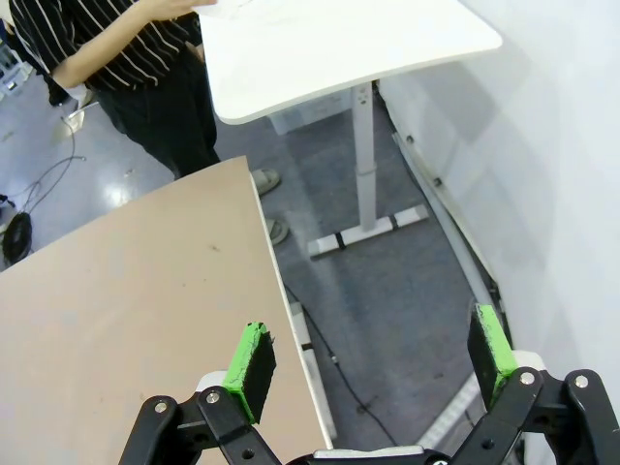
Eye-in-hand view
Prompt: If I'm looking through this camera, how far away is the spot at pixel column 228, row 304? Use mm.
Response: 427 mm

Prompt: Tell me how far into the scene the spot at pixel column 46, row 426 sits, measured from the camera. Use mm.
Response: 378 mm

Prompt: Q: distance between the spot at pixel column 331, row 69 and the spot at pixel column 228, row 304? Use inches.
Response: 18.0 in

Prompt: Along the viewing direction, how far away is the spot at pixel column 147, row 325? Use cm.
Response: 43.1 cm

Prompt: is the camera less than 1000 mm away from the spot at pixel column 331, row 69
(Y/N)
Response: Y

